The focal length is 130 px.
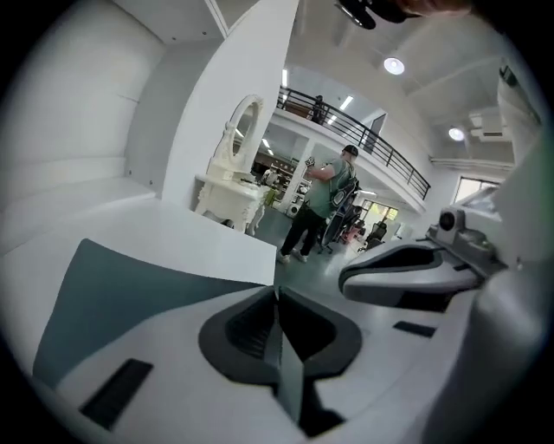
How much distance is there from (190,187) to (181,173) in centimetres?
16.5

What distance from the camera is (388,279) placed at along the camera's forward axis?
0.07 meters

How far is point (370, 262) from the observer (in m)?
0.09

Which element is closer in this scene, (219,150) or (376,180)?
(219,150)

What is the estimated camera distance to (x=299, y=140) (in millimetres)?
3643

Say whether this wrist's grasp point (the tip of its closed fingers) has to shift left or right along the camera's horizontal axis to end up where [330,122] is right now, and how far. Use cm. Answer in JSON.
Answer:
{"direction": "right", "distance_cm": 172.5}

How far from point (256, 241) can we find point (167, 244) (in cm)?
20.6

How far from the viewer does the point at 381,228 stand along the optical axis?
11.282ft

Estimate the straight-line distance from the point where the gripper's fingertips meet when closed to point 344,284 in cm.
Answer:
5.0

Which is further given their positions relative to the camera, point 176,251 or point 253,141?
point 253,141

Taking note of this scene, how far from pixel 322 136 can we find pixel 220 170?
12.173 ft

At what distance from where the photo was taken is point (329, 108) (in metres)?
3.21

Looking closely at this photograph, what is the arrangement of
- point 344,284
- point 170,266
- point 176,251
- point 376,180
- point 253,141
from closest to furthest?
point 344,284 → point 170,266 → point 176,251 → point 253,141 → point 376,180

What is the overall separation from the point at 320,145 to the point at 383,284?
435.2 cm

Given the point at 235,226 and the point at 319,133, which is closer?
the point at 235,226

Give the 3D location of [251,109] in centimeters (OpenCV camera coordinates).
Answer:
(-25.3, -117.0, 109.8)

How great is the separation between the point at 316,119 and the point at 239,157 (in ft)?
12.08

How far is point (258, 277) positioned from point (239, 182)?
1038mm

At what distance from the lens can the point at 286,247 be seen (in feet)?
6.09

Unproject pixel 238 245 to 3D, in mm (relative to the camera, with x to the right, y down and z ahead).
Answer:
(-85, 54, 290)

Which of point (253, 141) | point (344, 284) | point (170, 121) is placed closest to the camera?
point (344, 284)

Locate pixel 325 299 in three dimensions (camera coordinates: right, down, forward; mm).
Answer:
(33, 52, 77)

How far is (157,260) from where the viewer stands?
15.4 centimetres

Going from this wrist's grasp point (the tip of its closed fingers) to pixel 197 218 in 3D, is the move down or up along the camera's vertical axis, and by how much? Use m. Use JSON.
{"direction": "up", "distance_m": 0.065}

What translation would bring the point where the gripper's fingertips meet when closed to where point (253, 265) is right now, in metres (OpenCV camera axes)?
(-0.053, 0.033, 0.140)

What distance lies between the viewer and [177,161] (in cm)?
56.5

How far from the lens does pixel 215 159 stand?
35.38 inches
